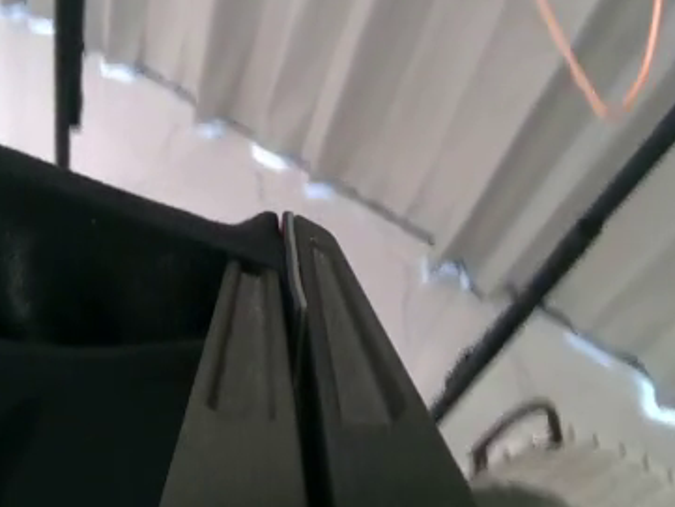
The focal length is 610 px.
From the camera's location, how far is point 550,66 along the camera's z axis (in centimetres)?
123.3

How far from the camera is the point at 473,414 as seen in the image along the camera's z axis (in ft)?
4.530

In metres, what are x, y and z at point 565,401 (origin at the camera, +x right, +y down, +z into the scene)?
(0.503, 0.333, 1.472)

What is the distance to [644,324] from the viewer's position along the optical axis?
1.496 meters

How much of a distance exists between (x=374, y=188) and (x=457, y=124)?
29.6 cm

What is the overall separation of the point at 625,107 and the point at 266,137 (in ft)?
2.822

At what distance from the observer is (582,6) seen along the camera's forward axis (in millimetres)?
1114

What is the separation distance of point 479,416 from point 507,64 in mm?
734

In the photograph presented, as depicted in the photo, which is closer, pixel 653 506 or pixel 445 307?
pixel 653 506

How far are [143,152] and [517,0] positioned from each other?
0.970 meters

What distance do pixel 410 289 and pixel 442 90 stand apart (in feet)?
1.595

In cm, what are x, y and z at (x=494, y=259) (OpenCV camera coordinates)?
(37.0, 1.2, 155.6)

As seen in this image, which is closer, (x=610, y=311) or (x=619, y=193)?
(x=619, y=193)

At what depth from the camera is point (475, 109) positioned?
54.13 inches

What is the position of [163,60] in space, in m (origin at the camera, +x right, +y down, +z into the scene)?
(-0.506, -0.563, 1.699)

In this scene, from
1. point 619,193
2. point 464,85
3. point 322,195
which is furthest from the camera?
point 322,195

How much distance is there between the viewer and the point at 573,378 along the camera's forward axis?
60.16 inches

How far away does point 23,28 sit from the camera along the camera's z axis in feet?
5.782

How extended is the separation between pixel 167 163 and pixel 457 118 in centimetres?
74.4

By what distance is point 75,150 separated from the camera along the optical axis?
59.88 inches

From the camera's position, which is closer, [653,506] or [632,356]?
[653,506]

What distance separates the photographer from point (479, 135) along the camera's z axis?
1.407m

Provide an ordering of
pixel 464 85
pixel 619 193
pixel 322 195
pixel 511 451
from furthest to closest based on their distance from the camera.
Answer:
1. pixel 322 195
2. pixel 464 85
3. pixel 511 451
4. pixel 619 193
